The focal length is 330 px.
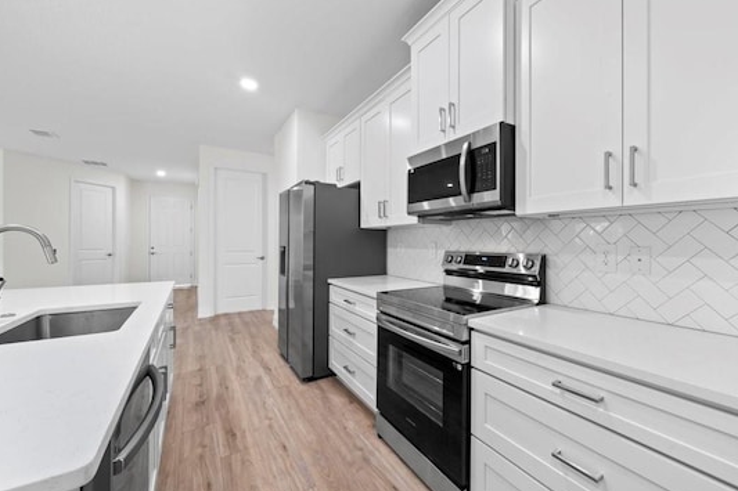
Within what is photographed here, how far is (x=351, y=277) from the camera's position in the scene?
2923 millimetres

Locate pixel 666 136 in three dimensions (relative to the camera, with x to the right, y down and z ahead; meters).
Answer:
(0.98, -0.36, 0.99)

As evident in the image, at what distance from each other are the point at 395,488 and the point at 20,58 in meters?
4.25

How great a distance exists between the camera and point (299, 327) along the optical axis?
9.49 ft

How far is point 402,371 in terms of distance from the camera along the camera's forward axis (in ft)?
5.78

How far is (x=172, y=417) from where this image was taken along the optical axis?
233cm

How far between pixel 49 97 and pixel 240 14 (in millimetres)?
2893

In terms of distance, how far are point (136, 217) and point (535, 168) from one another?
30.2 ft

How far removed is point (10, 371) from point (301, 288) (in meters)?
2.02

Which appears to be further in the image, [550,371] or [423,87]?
[423,87]

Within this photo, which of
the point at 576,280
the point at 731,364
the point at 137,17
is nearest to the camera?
the point at 731,364

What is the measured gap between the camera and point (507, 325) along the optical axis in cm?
124

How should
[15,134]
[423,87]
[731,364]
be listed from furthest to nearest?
[15,134]
[423,87]
[731,364]

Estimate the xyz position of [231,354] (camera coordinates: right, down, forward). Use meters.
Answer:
(-1.39, 1.13, 3.54)

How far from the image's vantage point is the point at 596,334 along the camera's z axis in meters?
1.11

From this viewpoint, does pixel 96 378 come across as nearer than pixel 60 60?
Yes

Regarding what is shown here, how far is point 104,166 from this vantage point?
6.93 m

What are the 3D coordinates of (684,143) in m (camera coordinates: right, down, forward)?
(1.00, -0.32, 0.95)

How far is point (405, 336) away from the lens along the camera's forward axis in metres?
1.70

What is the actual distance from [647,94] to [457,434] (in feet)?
4.82

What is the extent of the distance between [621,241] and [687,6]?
847 mm

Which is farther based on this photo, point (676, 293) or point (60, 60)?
point (60, 60)

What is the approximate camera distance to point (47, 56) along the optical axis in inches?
113
